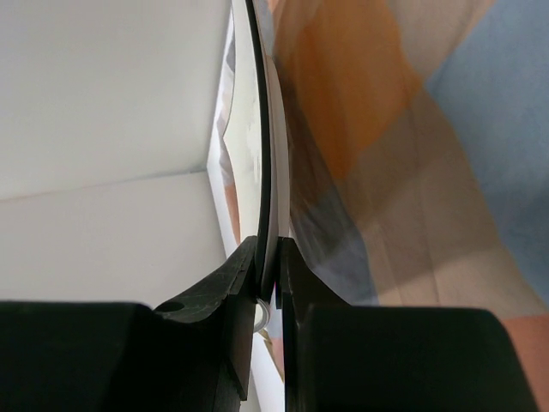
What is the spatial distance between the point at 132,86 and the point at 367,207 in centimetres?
47.6

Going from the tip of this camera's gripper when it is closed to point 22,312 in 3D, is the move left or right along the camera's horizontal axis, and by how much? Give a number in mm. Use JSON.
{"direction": "left", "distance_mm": 21}

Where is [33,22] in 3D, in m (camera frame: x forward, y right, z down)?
(0.395, -0.295, -0.214)

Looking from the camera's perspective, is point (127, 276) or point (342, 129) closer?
point (342, 129)

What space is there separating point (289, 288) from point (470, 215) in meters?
0.09

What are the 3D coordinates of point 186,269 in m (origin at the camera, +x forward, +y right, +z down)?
(0.776, -0.221, 0.151)

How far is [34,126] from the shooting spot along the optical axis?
0.55 m

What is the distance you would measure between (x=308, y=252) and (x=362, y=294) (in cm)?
7.8

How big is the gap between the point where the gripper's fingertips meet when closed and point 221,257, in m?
0.68

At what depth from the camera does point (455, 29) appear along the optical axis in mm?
129

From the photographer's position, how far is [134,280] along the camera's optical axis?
0.74 metres

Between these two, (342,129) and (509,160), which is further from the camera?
(342,129)

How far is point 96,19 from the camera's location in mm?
414

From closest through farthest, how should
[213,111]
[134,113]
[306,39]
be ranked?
[306,39] → [134,113] → [213,111]

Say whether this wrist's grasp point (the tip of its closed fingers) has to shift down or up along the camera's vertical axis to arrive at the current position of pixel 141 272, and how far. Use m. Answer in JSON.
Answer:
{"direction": "down", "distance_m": 0.135}

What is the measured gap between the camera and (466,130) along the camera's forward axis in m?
0.13

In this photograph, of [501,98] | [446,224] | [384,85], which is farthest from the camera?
[384,85]

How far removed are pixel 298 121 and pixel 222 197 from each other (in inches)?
18.63

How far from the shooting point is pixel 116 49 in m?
0.46

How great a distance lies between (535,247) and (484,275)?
0.03 metres

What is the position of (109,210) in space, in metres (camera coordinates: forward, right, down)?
(0.779, -0.402, 0.017)

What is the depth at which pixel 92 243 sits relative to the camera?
29.27 inches

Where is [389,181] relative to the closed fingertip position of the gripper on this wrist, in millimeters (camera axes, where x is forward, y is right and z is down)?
(33, 64, -31)

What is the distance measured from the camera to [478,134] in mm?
128

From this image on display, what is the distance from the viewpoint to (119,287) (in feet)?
2.38

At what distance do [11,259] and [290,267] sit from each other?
2.686 ft

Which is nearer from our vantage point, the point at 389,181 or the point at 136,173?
the point at 389,181
